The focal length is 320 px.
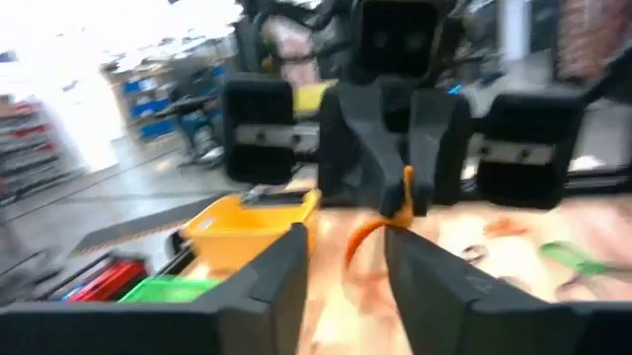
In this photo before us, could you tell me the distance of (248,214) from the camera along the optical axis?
0.61 metres

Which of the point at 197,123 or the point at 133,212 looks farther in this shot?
the point at 197,123

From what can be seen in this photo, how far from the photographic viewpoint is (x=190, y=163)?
462.6 centimetres

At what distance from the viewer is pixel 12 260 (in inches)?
98.01

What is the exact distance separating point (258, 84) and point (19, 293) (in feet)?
9.94

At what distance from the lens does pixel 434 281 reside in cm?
7.0

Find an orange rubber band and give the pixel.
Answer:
(367, 232)

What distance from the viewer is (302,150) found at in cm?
18.0

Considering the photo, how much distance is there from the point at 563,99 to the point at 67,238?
152.15 inches

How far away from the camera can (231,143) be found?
176 mm

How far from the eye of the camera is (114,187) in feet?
14.35

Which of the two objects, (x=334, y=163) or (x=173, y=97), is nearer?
(x=334, y=163)

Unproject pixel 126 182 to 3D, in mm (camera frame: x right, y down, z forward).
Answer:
(-2714, 34, 4490)

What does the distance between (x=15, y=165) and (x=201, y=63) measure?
9.936 feet

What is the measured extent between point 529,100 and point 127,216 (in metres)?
3.76

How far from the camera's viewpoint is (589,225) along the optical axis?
0.45m

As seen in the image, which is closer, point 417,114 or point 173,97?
point 417,114

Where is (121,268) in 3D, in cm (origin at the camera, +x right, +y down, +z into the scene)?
(-94.9, 42.6, 152.7)
